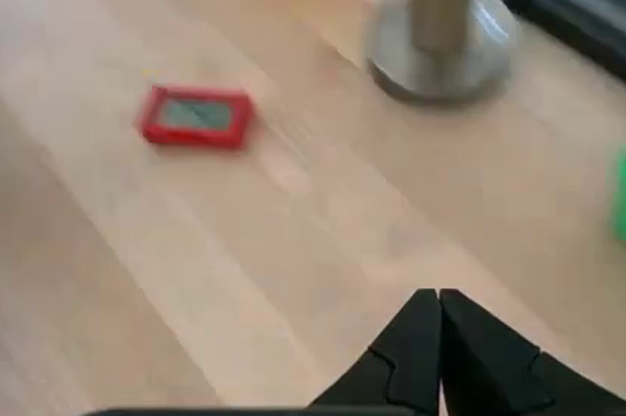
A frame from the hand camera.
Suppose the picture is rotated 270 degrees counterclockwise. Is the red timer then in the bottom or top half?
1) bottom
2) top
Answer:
2
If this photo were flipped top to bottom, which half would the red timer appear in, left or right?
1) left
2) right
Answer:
1
